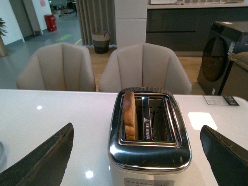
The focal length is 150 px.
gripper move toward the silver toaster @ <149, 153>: right: 35 millimetres, down: 148 millimetres, forward: 101 millimetres
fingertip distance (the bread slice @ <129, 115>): 203 millimetres
